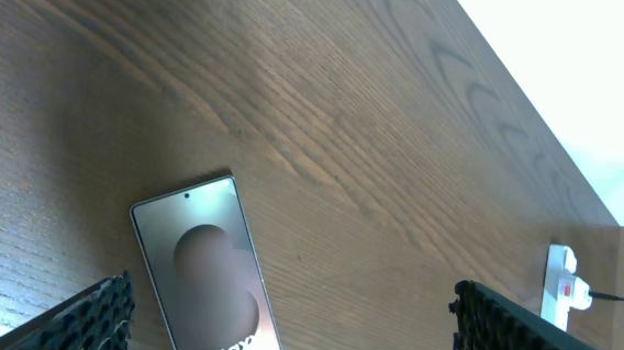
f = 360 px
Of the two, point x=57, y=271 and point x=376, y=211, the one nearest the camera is point x=57, y=271.
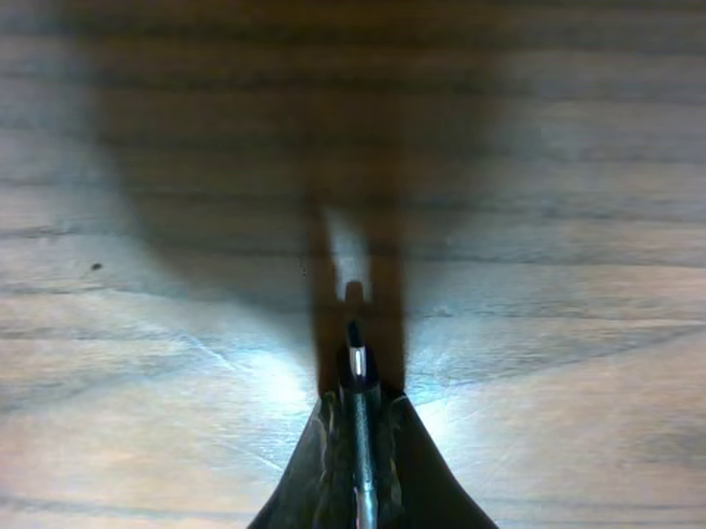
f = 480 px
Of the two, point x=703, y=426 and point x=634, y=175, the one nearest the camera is point x=634, y=175.
